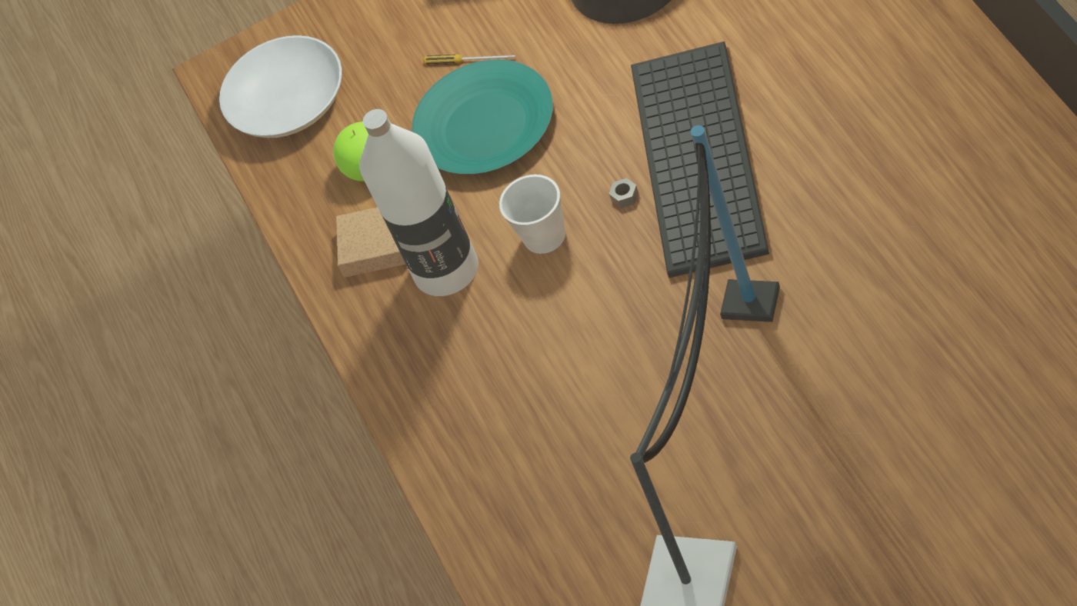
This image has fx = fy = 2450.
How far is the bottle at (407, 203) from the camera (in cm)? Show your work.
Actual size ≈ 8.7 cm
Edges: (382, 216), (445, 186)
Size in pixels = √((445 − 382)² + (216 − 186)²) = 70 px
Distance from the camera = focal length × actual size ÷ size in pixels = 2450 × 8.7 ÷ 70 = 304.5 cm
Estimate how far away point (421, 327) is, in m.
3.142
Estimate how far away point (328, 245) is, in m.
3.260
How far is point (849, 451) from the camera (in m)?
2.881
